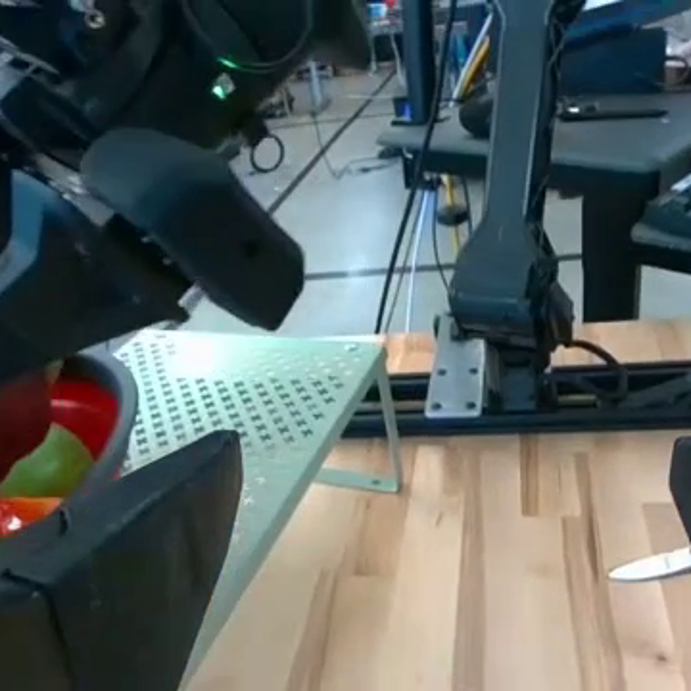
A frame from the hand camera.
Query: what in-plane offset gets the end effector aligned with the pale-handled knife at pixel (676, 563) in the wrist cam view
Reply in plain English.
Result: Adjust 17.0cm to the right and 21.5cm down.
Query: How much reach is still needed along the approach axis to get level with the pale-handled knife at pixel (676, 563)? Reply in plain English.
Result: Roughly 24.0cm ahead of the tips.
